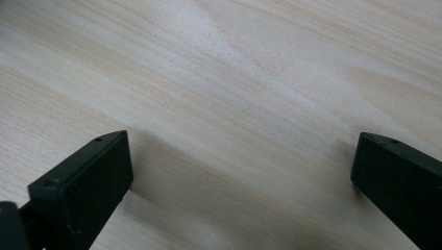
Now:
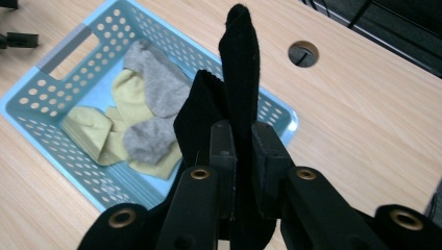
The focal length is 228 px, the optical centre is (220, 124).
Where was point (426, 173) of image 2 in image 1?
out of view
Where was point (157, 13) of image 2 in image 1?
out of view
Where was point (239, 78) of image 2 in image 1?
moved
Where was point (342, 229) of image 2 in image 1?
on the gripper
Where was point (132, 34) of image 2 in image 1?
out of view
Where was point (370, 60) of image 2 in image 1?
out of view
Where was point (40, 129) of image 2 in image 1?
out of view
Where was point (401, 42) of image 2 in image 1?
out of view
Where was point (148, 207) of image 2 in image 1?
out of view
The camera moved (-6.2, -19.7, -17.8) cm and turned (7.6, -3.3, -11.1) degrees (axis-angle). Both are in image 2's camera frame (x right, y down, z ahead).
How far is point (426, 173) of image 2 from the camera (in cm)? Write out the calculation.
In image 1: out of view, so can't triangulate
Estimated depth ≈ 30.5 cm
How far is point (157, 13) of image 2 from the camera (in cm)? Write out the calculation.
In image 1: out of view, so can't triangulate
Estimated depth ≈ 38.7 cm
